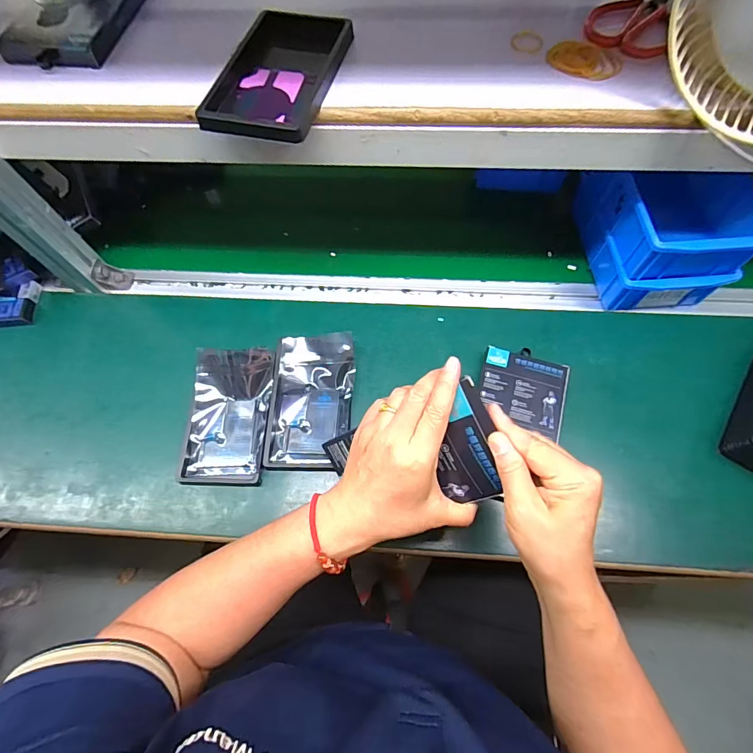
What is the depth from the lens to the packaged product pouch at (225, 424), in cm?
47.2
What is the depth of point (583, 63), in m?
0.363
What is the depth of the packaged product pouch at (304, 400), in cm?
47.4
